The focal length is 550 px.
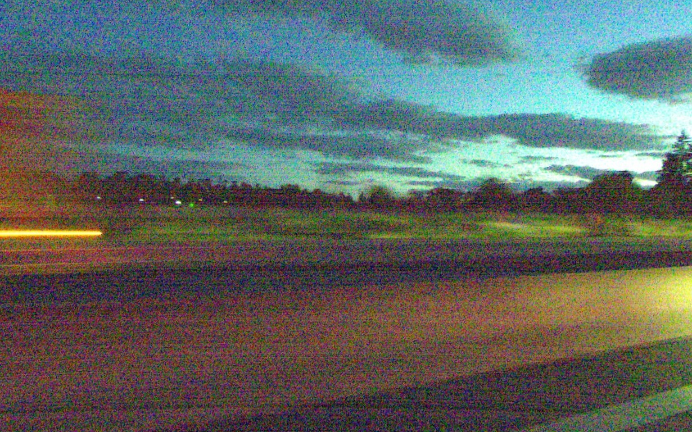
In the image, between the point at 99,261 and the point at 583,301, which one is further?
the point at 99,261

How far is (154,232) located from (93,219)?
956cm

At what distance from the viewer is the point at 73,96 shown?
13.5 meters

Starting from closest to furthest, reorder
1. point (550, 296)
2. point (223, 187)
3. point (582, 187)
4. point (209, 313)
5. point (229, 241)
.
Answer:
point (209, 313) → point (550, 296) → point (229, 241) → point (223, 187) → point (582, 187)

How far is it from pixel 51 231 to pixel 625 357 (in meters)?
13.9

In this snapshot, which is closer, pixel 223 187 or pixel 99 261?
pixel 99 261

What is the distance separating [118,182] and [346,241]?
1169cm

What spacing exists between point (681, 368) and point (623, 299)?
1219 millimetres

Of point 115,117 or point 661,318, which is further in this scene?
point 115,117

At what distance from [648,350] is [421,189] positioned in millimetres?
39868

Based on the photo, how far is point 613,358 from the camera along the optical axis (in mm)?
5944

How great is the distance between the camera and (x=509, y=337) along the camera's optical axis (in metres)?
5.54

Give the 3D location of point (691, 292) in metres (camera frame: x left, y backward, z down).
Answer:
(-4.44, -7.62, 0.96)

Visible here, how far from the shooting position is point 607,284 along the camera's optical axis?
661cm

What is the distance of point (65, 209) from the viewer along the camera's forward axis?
1351cm

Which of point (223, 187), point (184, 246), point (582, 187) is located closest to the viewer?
point (184, 246)

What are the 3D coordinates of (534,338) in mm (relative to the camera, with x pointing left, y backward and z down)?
(-1850, -5678, 1162)

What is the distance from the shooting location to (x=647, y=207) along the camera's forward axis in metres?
61.7

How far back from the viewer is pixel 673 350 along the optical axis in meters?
6.33

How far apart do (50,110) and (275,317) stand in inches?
463

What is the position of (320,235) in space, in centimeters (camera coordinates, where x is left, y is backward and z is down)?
(132, -2724, 94)

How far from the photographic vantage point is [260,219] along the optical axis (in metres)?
28.4

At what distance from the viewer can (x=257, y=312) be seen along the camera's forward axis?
160 inches
